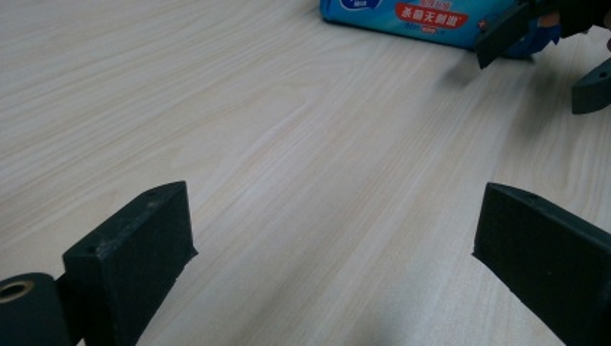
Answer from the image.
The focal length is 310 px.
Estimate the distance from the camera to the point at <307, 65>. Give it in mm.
245 millimeters
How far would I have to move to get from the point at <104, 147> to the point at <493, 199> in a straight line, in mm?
187 millimeters
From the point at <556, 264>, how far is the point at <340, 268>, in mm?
84 millimeters
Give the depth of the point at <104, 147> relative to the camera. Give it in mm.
174 millimeters
